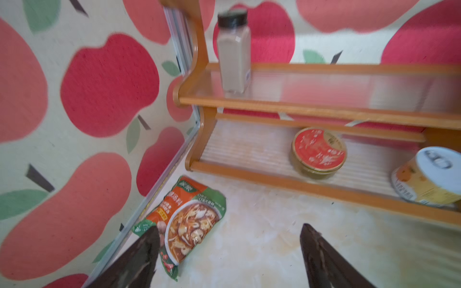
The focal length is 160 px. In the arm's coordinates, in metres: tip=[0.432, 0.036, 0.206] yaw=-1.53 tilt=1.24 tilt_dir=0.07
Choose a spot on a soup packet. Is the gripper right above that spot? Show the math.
Soup packet: pixel (190, 214)
Where the gripper would land: (240, 278)
Offset right in the image: about -0.084 m
Offset up in the image: about 0.083 m
Image right, in the arm's axes = (cos(yaw), sin(yaw)) = (cos(-1.53), sin(-1.53)) = (0.041, -0.999)
Image up, in the arm's axes = (-sin(yaw), cos(yaw)) = (0.999, 0.041)
Move = offset right * image right + offset up * image up = -0.084 * (0.041, -0.999) + 0.083 * (0.999, 0.041) = (0.079, 0.087) m
New position = tip + move = (0.432, 0.036) + (0.079, 0.087) = (0.511, 0.123) m
Length of the move = sqrt(0.079^2 + 0.087^2) = 0.118 m
Lined up (within 0.02 m)? 0.118 >= 0.02, so no
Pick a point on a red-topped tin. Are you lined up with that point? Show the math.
Red-topped tin: pixel (319, 150)
Where the gripper would land: (240, 278)
Offset right in the image: about 0.168 m
Offset up in the image: about 0.177 m
Image right, in the arm's axes = (cos(yaw), sin(yaw)) = (cos(-1.53), sin(-1.53)) = (0.041, -0.999)
Image up, in the arm's axes = (-sin(yaw), cos(yaw)) = (0.999, 0.041)
Move = offset right * image right + offset up * image up = 0.168 * (0.041, -0.999) + 0.177 * (0.999, 0.041) = (0.184, -0.161) m
New position = tip + move = (0.432, 0.036) + (0.184, -0.161) = (0.616, -0.125) m
Length of the move = sqrt(0.184^2 + (-0.161)^2) = 0.244 m
Lined up (within 0.02 m)? 0.244 >= 0.02, so no
